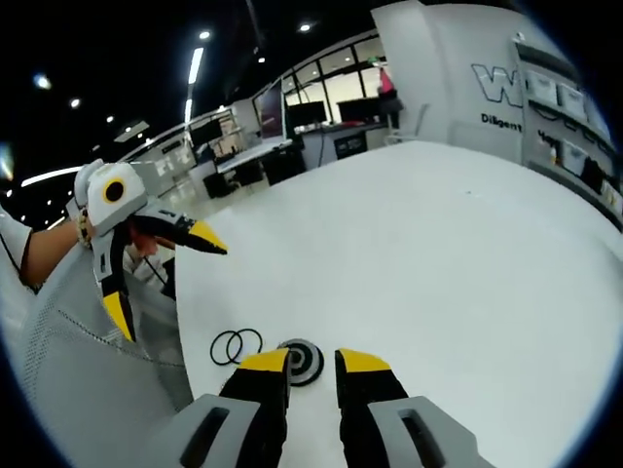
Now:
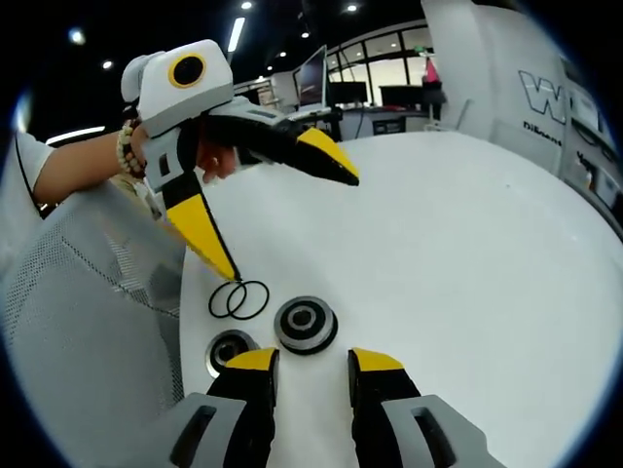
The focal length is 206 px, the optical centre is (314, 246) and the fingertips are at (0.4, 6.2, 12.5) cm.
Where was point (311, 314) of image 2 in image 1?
[300, 354]
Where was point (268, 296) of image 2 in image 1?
[261, 342]
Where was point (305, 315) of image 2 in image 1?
[296, 355]
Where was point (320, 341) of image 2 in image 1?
[311, 375]
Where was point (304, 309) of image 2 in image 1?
[294, 351]
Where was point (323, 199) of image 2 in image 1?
[295, 231]
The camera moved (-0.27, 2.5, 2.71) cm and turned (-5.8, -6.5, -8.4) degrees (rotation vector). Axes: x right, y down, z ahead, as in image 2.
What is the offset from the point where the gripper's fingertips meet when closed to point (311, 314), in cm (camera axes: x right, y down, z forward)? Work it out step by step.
Match in image 1: (300, 354)
Lens distortion: too large to triangulate
Depth by eye ≈ 13.7 cm
Right of the camera ≈ -0.2 cm
Down from the camera ≈ 4.7 cm
From the fingertips = (right, down, depth) - fingertips = (-0.2, 4.7, 13.7) - (0.4, 6.2, 12.5) = (-0.6, -1.5, 1.2) cm
If I closed now, would that point be between the fingertips? maybe
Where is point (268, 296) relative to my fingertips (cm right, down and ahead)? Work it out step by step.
Match in image 1: (261, 342)
Lens distortion: too large to triangulate
Depth by eye ≈ 17.9 cm
Right of the camera ≈ -4.1 cm
Down from the camera ≈ 4.5 cm
From the fingertips = (right, down, depth) - fingertips = (-4.1, 4.5, 17.9) - (0.4, 6.2, 12.5) = (-4.5, -1.7, 5.4) cm
If I closed now, would that point be between the fingertips? no
